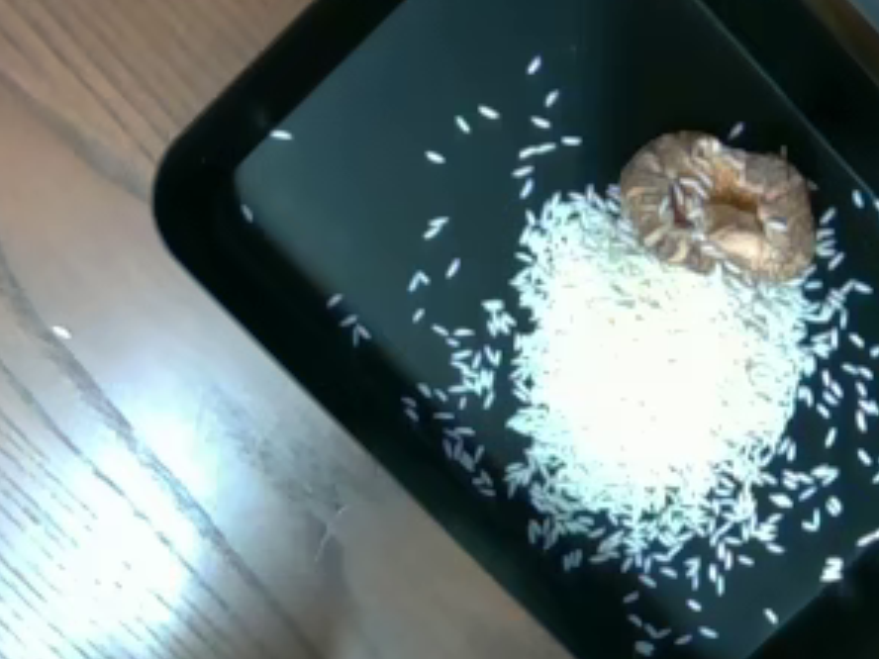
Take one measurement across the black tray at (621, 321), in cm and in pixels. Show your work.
True size: about 19.6 cm
Edges: (431, 510), (868, 77)
Size in the image = sqrt((868 - 431)^2 + (510 - 77)^2) = 615 px
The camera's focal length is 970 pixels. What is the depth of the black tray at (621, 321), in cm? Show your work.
Distance from the camera = focal length * true size / size in the image = 970 * 19.6 / 615 = 30.9 cm
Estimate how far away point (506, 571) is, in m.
0.322
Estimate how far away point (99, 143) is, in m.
0.322
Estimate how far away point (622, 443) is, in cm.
33.2
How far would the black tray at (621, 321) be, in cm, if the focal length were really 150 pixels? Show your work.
Distance from the camera = focal length * true size / size in the image = 150 * 19.6 / 615 = 4.8 cm
